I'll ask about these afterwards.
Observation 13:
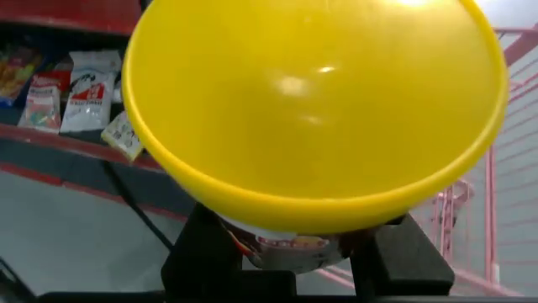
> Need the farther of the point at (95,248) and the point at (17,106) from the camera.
The point at (95,248) is the more distant one.
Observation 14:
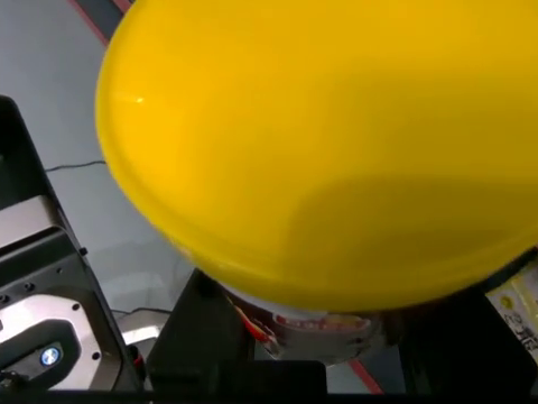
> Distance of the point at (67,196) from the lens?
Approximately 1.395 metres.
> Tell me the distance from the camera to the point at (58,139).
It's about 1.531 metres away.
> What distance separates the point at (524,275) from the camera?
I'd estimate 0.647 metres.
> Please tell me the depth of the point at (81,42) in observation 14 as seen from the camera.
I'd say 1.877 metres.
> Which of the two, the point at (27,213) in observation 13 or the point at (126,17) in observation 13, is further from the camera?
Looks like the point at (27,213) in observation 13.
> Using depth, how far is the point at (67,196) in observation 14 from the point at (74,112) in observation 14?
~0.438 metres
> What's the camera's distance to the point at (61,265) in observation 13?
1.058 metres from the camera.
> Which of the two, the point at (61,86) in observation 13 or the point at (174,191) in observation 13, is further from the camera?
The point at (174,191) in observation 13 lies farther out.
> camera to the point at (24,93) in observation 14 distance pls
I'd say 1.644 metres.
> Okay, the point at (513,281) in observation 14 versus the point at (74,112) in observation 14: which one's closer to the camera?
Pretty sure it's the point at (513,281) in observation 14.
